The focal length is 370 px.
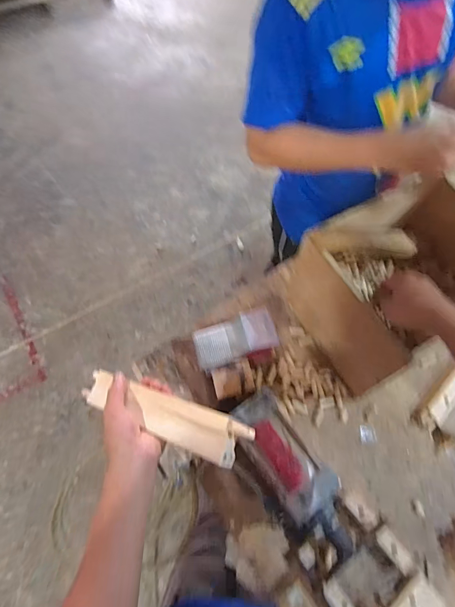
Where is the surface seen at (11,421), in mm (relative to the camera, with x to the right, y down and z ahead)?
(-838, 453, 1471)

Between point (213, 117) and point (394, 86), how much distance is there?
73.86 inches

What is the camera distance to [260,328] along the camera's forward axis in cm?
70.5

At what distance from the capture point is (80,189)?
79.09 inches

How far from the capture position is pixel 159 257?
5.930 ft

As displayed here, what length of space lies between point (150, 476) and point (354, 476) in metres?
0.392

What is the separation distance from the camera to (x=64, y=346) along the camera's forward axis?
5.271 ft

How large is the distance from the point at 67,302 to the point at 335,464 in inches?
54.59

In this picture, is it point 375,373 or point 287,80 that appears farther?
point 375,373

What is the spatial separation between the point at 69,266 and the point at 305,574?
1.540 m

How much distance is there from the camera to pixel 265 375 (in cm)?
75.2

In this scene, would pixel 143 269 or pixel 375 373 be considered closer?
pixel 375 373

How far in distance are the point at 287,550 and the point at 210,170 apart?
185.9cm

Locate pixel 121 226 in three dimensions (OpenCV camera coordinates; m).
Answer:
(-0.546, -0.400, 1.893)

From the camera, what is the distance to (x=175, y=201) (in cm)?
197.1

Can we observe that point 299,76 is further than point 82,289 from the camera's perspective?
No

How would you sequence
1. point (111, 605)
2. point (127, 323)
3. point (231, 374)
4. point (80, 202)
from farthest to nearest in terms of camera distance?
point (80, 202), point (127, 323), point (231, 374), point (111, 605)

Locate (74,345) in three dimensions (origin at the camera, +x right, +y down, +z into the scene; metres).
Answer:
(-0.659, 0.177, 1.612)

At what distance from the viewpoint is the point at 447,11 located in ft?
1.709

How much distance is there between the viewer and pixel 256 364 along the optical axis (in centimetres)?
75.9

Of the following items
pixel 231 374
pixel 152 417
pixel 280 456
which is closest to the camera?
pixel 152 417

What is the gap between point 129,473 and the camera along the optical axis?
47.9 centimetres

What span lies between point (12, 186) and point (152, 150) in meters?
0.798
